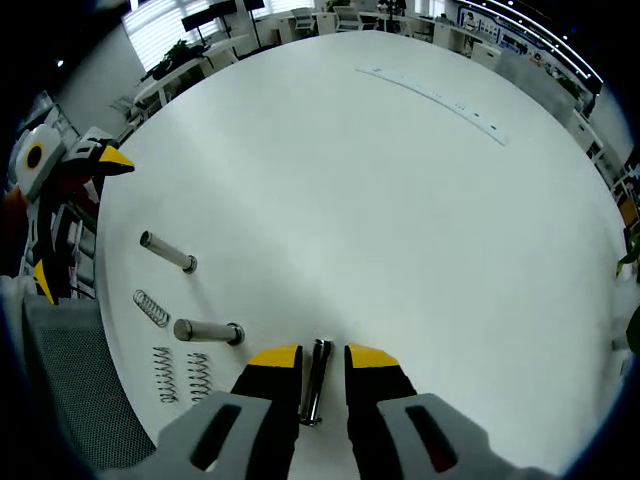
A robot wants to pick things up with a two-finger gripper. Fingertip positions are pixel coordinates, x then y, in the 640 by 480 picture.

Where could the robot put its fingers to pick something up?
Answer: [[213, 306], [213, 358]]

